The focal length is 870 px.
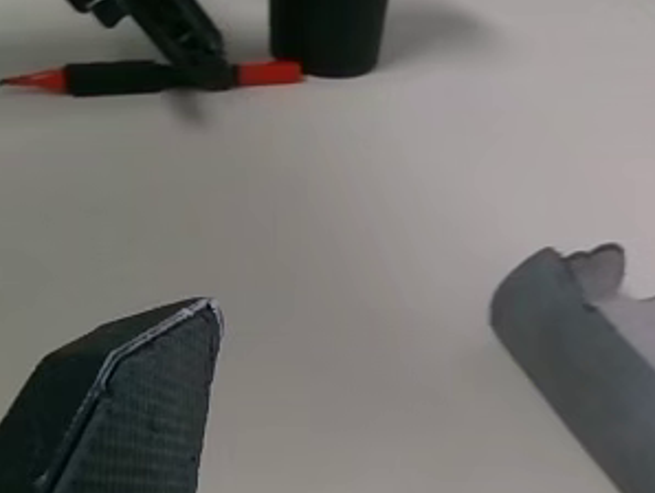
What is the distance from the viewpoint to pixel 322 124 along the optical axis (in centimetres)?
41.6

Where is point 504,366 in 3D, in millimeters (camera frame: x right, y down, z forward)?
(59, 40, 286)

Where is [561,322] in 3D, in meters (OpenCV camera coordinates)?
(0.071, 0.023, 0.258)

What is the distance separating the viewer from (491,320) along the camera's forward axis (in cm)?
29.4

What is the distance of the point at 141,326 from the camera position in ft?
0.28

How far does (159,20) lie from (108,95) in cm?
4.6

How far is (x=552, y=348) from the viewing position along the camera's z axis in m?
0.26

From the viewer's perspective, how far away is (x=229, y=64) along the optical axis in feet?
1.39

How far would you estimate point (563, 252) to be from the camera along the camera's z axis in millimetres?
343

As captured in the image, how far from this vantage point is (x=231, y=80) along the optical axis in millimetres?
432

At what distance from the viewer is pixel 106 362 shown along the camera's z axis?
0.08 meters

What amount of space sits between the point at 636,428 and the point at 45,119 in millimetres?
281

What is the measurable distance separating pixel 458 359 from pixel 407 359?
0.056 ft

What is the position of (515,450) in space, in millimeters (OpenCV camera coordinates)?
(56, 61, 256)

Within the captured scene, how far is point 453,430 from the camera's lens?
26.0cm
